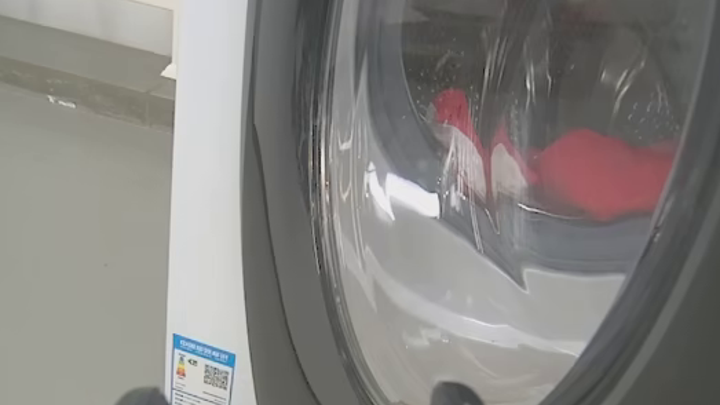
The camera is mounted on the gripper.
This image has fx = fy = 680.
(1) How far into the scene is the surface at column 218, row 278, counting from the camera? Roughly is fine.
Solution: 56 centimetres
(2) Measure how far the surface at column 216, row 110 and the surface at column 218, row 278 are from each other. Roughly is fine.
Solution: 15 centimetres
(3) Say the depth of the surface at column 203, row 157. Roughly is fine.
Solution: 52 centimetres
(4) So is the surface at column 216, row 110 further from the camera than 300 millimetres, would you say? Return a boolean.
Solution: true
